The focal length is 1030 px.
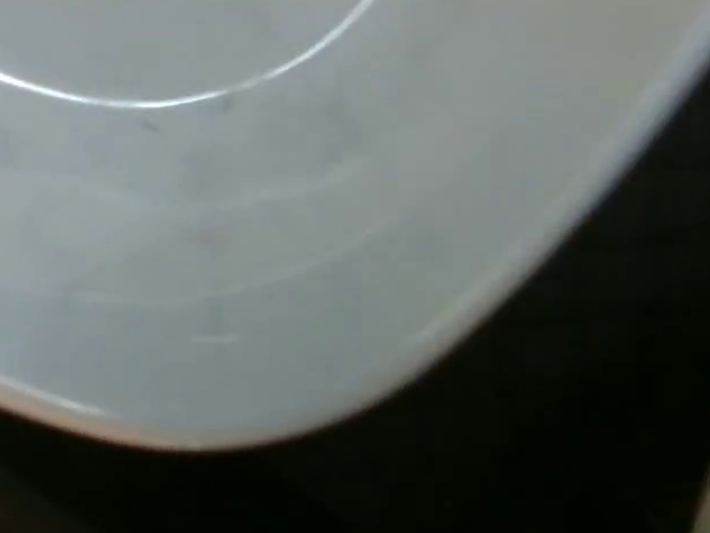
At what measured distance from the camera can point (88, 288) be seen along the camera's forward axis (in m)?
0.11

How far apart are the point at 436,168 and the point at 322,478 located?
0.05 m

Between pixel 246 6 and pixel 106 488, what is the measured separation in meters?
0.06

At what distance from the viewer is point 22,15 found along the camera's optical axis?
116 mm

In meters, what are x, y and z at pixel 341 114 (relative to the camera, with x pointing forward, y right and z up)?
(0.124, -0.002, 0.018)

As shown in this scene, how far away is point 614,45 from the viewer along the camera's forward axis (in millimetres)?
120

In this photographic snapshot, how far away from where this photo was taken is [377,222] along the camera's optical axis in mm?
120

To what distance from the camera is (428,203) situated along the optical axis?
11.8 centimetres

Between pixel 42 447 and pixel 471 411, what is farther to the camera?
pixel 471 411

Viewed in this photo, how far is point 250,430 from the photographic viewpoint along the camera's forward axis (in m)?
0.11

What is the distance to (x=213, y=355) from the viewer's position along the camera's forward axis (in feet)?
0.37

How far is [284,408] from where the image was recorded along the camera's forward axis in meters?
0.11

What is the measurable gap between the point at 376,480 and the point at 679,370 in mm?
44

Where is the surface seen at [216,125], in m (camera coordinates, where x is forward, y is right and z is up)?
(0.122, -0.016, 0.017)

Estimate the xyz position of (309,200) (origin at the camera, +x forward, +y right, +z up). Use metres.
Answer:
(0.122, -0.005, 0.008)

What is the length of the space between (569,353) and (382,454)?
2.9cm

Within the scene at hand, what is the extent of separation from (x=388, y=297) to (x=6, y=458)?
0.04 m

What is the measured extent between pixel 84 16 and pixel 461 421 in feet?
0.23

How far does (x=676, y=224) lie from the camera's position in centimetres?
13.9
